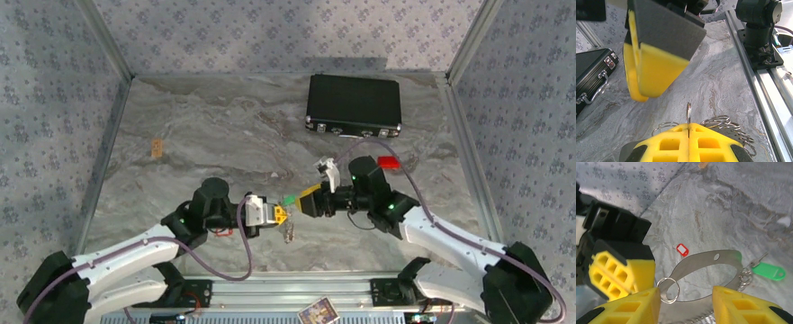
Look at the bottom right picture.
Input: Would you say the red-tagged key at column 682, row 249 sits under 21 inches away from the camera?
Output: Yes
Input: At what distance from the camera does the green-tagged key at column 769, row 271 appear?
Output: 7.9 inches from the camera.
Input: How far is pixel column 716, row 191 beyond pixel column 591, row 240 as seen from the camera?
Output: By about 10.1 inches.
Input: Find the depth of pixel column 701, row 168.
Output: Roughly 19.7 inches.
Input: Please report the distance between the lens and pixel column 766, row 242.
Output: Approximately 9.1 inches.
Input: How much is the distance from the green-tagged key at column 769, row 271 to the red-tagged key at column 682, row 249?
Output: ~8.2 inches
